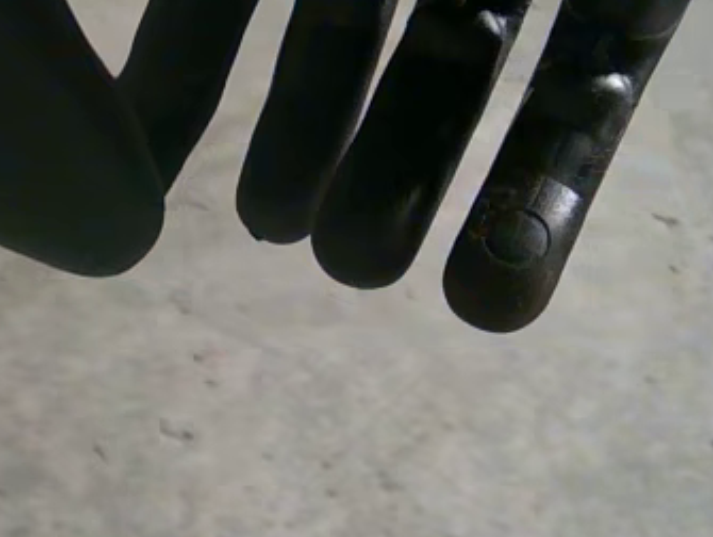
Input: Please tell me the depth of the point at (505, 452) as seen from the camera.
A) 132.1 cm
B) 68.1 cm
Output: B)
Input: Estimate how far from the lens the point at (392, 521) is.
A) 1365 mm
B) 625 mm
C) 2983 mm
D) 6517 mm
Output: B)
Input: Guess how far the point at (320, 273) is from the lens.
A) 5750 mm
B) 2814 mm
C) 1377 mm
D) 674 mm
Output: D)
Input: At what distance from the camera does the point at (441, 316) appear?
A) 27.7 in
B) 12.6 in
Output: A)
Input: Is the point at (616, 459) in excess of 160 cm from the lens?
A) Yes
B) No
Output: B)
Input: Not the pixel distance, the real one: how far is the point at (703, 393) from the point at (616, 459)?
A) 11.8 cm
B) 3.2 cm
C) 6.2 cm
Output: A)
